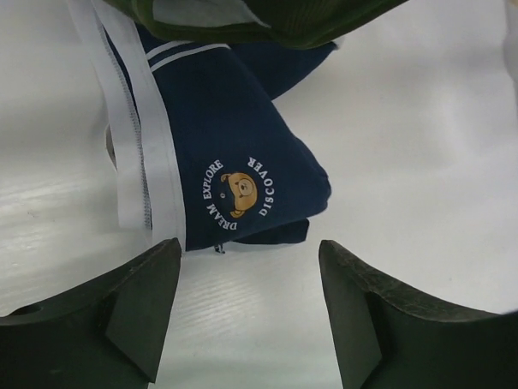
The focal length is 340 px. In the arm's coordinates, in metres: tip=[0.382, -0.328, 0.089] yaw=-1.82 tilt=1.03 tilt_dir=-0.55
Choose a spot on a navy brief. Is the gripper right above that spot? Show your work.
Navy brief: pixel (234, 163)
Spot straight below the gripper: (223, 244)
Offset right in the picture: about 0.003 m
Offset up in the picture: about 0.043 m
Picture right, in the arm's axes = (cos(yaw), sin(yaw)) = (cos(-1.82), sin(-1.82)) = (-0.247, -0.969)
Picture up, in the arm's axes = (-sin(yaw), cos(yaw)) = (0.969, -0.247)
Move = offset right * picture right + offset up * picture up = 0.003 * (-0.247, -0.969) + 0.043 * (0.969, -0.247) = (0.041, -0.014) m
New position = tip + move = (0.382, -0.328) + (0.041, -0.014) = (0.423, -0.342) m
Length of the move = sqrt(0.041^2 + (-0.014)^2) = 0.043 m
Lined up (within 0.02 m)? 0.043 >= 0.02, so no
